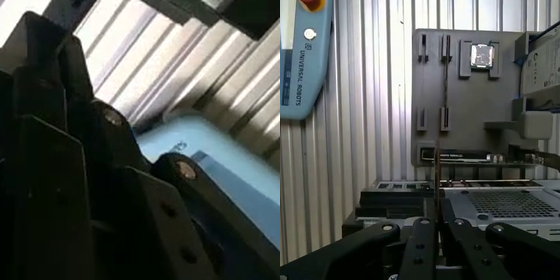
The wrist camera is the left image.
Depth-wise, which is further back, the surface at <194, 112> or the surface at <16, 118>? The surface at <194, 112>.
For this image, is the surface at <25, 78> less than 25 centimetres away from the camera? Answer yes or no. Yes.
Could you check if the surface at <202, 114> is closer to the camera than 30 centimetres? Answer yes or no. No.
Is the surface at <171, 59> further away from the camera than the surface at <60, 133>? Answer yes or no. Yes.
Estimate the distance between the camera and the surface at <171, 38>. Answer in cm. Write numbers in words. Forty centimetres.
How much distance lies between the surface at <202, 114> and the surface at <25, 78>, point to point? Answer in cm. Write numbers in words. Thirty-three centimetres.
